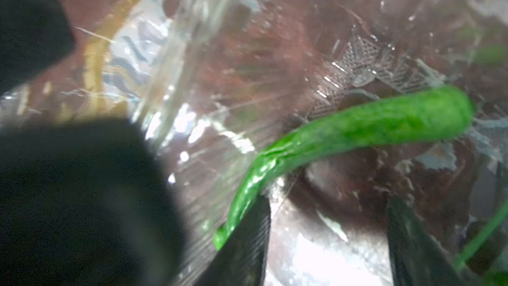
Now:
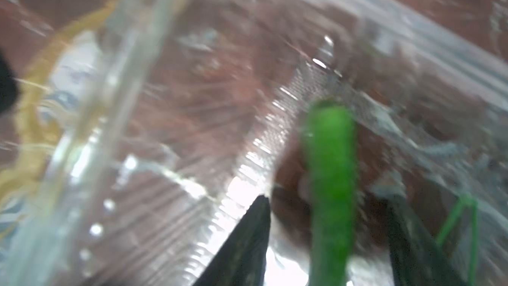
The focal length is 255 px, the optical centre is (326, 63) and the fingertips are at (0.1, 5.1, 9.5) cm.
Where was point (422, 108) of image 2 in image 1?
[486, 79]
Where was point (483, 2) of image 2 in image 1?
out of view
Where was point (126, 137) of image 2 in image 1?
[189, 93]
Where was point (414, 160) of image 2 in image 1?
[468, 133]
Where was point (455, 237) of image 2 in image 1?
out of view
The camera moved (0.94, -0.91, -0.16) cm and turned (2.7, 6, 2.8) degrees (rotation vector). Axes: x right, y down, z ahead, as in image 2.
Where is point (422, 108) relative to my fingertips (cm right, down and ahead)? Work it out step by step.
In image 1: (486, 79)
Lens distortion: small
Without the rotation = (486, 79) rotated by (-2.7, -6, -2.8) degrees = (452, 83)
Parallax in x = 452 - 422 = 30 px
Pixels from centre = 452 - 326 = 126 px
Depth = (focal length · move right - pixels from centre · move ahead) / parallax = (255 · 0.94 - 126 · (-0.16)) / 30 = (239.7 - (-20.16)) / 30 = 259.86 / 30 = 8.7 cm
Right of the camera = (x - centre x) · depth / focal length = (422 - 326) · 8.7 / 255 = 3.3 cm
Down from the camera = (y - centre y) · depth / focal length = (108 - 63) · 8.7 / 255 = 1.5 cm
From the fingertips = (right, down, depth) - fingertips = (3.3, 1.5, 8.7) - (0.1, 5.1, 9.5) = (3.2, -3.6, -0.8) cm
Between the fingers? no
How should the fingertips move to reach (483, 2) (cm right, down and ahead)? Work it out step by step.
In image 1: out of view, so can't triangulate
Depth ≈ 9.4 cm
Right of the camera = (x - centre x) · depth / focal length = (483 - 326) · 9.4 / 255 = 5.8 cm
Down from the camera = (y - centre y) · depth / focal length = (2 - 63) · 9.4 / 255 = -2.2 cm
From the fingertips = (right, down, depth) - fingertips = (5.8, -2.2, 9.4) - (0.1, 5.1, 9.5) = (5.7, -7.3, -0.1) cm
Between the fingers? no
